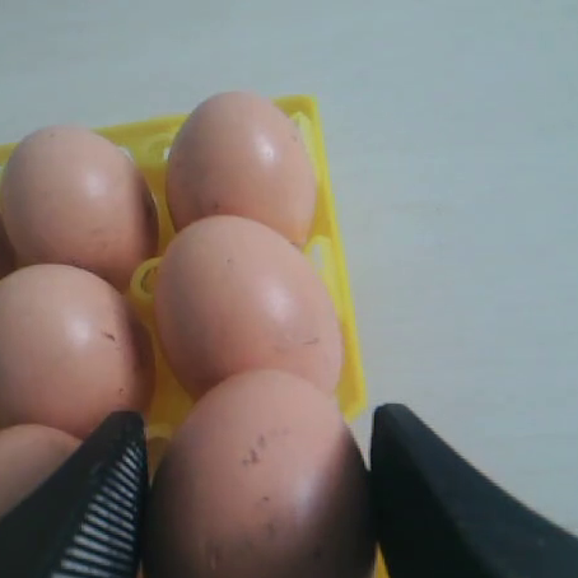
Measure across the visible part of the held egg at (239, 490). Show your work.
Actual size ≈ 3.6 cm
Opposite edges: (152, 490), (368, 490)
Apparent size = 368 - 152 = 216 px
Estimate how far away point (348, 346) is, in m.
0.162
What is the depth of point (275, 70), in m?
0.269
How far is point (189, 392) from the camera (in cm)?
14.7
